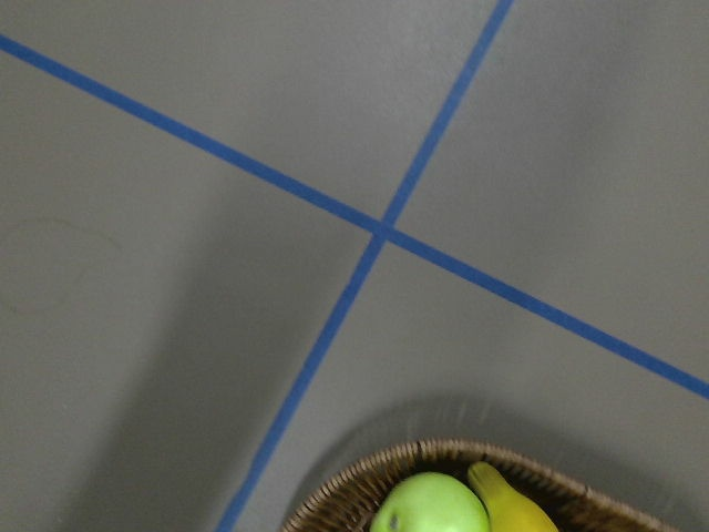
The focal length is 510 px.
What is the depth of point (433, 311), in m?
0.352
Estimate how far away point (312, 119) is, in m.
0.360
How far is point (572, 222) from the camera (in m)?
0.359
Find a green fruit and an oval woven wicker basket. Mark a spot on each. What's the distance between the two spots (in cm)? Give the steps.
Green fruit: pixel (429, 503), depth: about 28.9 cm
Oval woven wicker basket: pixel (343, 504), depth: about 31.8 cm
Difference in the image plane: about 5.1 cm
Depth difference = 31.8 - 28.9 = 2.9 cm
Distance = sqrt(difference in the image plane^2 + depth difference^2) = sqrt(5.1^2 + 2.9^2) = 5.9 cm
